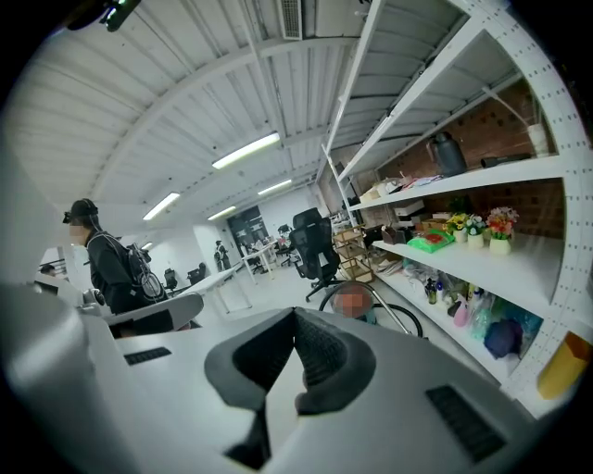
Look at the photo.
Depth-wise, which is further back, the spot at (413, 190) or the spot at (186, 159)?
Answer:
spot at (186, 159)
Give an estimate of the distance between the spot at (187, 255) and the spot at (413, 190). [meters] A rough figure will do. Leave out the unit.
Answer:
5.9
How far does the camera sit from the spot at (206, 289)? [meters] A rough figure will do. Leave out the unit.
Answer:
1.4
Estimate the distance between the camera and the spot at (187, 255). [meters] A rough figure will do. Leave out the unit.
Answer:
4.3
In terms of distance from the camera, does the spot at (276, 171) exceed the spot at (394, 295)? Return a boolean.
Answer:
true
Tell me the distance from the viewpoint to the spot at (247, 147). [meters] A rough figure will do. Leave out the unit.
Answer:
1.9
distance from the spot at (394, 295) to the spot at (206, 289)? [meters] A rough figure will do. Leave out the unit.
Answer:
2.1
